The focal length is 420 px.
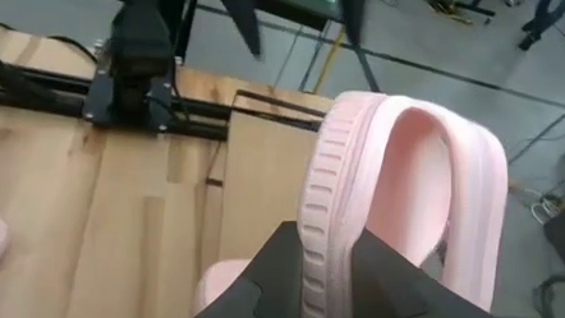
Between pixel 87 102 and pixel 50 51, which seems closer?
pixel 87 102

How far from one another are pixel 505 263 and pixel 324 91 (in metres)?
1.38

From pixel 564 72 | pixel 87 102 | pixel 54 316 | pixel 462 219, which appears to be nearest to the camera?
pixel 462 219

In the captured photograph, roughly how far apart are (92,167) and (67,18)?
1835 mm

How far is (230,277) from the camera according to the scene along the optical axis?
0.34 metres

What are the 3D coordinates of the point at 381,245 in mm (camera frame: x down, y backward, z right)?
(19, -88, 21)

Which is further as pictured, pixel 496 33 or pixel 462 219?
pixel 496 33

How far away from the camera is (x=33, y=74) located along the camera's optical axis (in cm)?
63.3

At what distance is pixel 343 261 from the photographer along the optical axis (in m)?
0.09

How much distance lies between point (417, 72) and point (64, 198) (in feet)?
10.11

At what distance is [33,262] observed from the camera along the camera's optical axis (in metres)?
0.47

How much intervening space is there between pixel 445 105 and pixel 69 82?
2800 mm

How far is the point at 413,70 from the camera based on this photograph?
10.477 ft

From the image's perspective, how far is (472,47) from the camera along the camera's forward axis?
391.9 centimetres

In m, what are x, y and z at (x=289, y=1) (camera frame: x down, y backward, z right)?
(-0.323, -0.855, 0.015)

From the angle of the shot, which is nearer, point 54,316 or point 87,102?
point 54,316

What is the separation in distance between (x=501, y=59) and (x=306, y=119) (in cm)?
387.4

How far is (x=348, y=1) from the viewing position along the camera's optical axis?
252mm

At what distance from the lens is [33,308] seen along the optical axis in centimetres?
43.7

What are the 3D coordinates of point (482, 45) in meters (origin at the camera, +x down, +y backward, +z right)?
(-1.113, -4.058, 1.963)

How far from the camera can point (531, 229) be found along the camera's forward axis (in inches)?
90.79

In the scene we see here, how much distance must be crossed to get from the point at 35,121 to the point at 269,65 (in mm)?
1986

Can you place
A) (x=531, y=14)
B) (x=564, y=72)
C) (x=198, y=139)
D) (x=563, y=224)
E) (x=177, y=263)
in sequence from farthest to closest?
(x=531, y=14), (x=564, y=72), (x=563, y=224), (x=198, y=139), (x=177, y=263)
